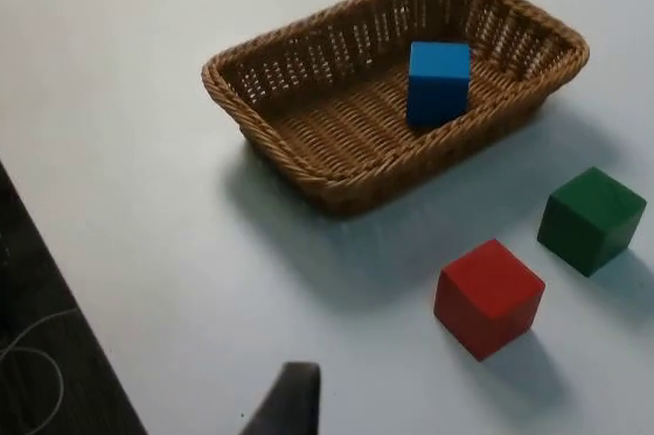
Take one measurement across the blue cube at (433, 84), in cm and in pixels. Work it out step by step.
Actual size ≈ 5.0 cm
Edge pixels: (409, 83), (468, 87)
Apparent size = √((468 − 409)² + (87 − 83)²) = 59 px
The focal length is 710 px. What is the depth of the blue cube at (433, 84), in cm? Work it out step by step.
Depth = focal length × actual size / apparent size = 710 × 5.0 / 59 = 60.2 cm
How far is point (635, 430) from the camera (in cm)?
44.6
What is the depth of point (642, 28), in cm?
76.2
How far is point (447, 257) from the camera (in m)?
0.54
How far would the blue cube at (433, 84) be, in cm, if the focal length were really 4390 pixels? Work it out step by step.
Depth = focal length × actual size / apparent size = 4390 × 5.0 / 59 = 372.0 cm
